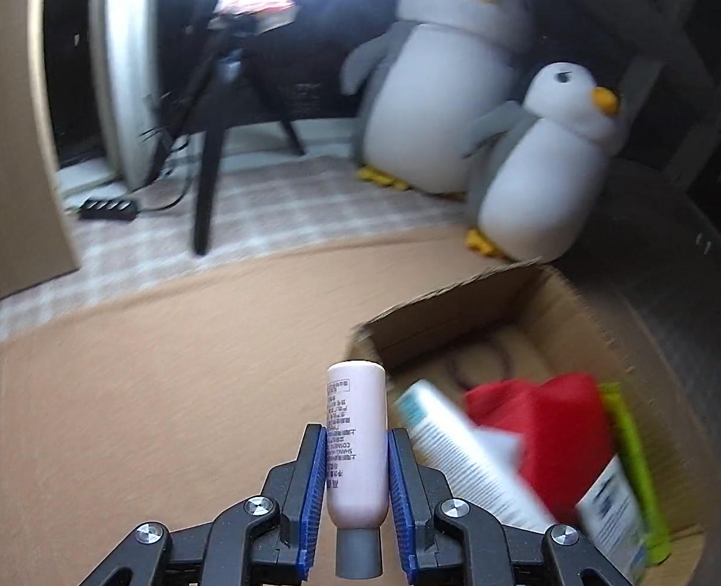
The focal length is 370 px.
- So how far away from us is point (221, 506) in this picture? Use a full sentence.
- The distance between the lens and point (221, 506) is 16.0 cm.
- So how far away from us is point (335, 361) in this picture? Use a full sentence.
- From the lens, point (335, 361) is about 23.5 cm away.
- the depth at point (532, 551)? Use a full sentence.
- In camera coordinates, point (532, 551) has a depth of 6.2 cm.
